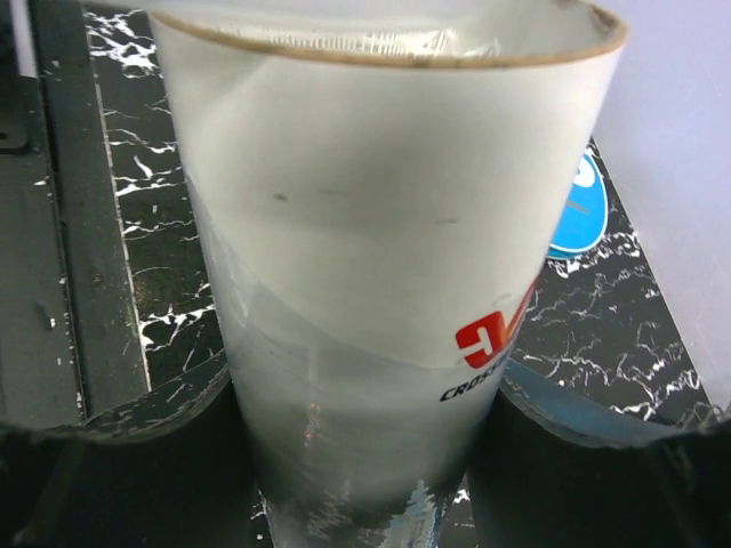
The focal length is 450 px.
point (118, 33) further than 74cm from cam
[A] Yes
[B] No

[B]

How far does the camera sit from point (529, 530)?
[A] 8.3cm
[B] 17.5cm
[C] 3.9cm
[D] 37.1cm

[A]

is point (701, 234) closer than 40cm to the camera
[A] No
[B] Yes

[A]

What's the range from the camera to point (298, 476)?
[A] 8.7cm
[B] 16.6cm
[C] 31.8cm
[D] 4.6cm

[A]

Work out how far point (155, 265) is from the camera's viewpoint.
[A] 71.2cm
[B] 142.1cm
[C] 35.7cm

[C]

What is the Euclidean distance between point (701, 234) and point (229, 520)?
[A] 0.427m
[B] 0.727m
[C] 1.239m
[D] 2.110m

[B]

